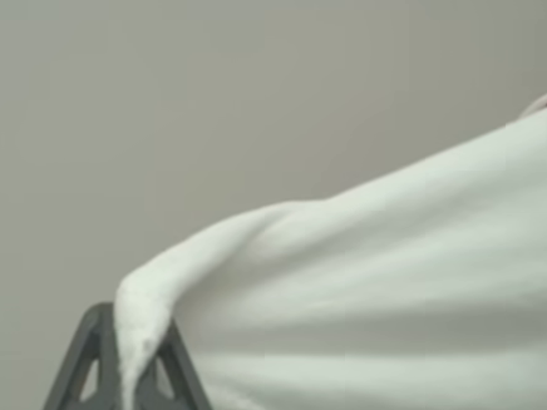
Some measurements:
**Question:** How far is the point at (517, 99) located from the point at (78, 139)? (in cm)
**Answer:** 34.2 cm.

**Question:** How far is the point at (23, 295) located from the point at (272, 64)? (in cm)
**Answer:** 24.9 cm.

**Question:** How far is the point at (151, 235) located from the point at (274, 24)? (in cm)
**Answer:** 17.4 cm.

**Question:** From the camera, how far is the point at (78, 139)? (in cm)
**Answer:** 42.6 cm.

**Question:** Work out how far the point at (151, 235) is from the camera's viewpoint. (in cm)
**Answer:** 45.4 cm.

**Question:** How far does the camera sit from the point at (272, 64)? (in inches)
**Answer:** 18.8 in.

